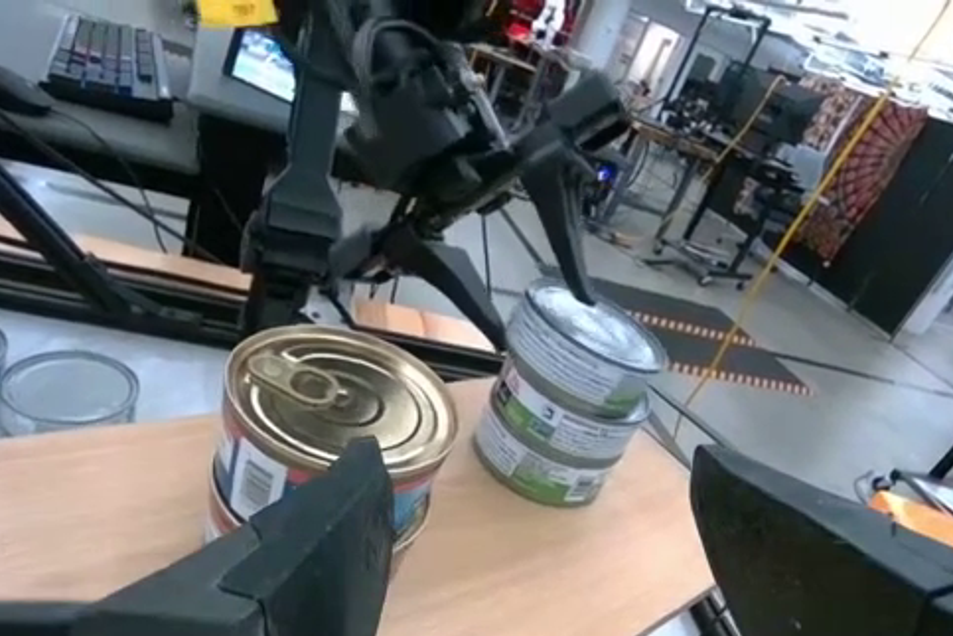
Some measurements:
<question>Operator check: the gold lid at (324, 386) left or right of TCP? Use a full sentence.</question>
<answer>With respect to the fingers, the gold lid at (324, 386) is located on the left.</answer>
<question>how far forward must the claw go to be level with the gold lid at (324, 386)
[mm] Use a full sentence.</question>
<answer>For the fingertips to be even with the gold lid at (324, 386), the arm must advance 117mm.</answer>
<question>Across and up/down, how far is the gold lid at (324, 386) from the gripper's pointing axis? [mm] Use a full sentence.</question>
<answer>The sideways and vertical offset from the gripper's axis to the gold lid at (324, 386) is 74mm left and 34mm down.</answer>
